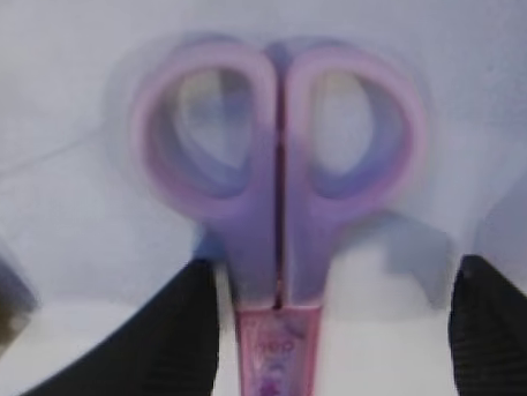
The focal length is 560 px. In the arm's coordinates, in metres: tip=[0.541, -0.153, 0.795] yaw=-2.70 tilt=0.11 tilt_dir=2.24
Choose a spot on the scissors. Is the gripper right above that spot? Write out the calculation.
Scissors: at (279, 165)
Where the gripper would land: (332, 274)
Offset right in the picture ≈ -0.009 m
Offset up in the picture ≈ 0.028 m
Picture right, in the arm's axes = (cos(yaw), sin(yaw)) = (cos(-2.70), sin(-2.70)) = (-0.904, -0.427)
Picture up, in the arm's axes = (-sin(yaw), cos(yaw)) = (0.427, -0.904)
Move = offset right × picture right + offset up × picture up = -0.009 × (-0.904, -0.427) + 0.028 × (0.427, -0.904) = (0.020, -0.021) m
Goal = tip + move = (0.541, -0.153) + (0.020, -0.021) = (0.561, -0.174) m
Length of the move = √(0.020² + (-0.021)²) = 0.029 m
Lined up (within 0.02 m)? 0.029 ≥ 0.02, so no
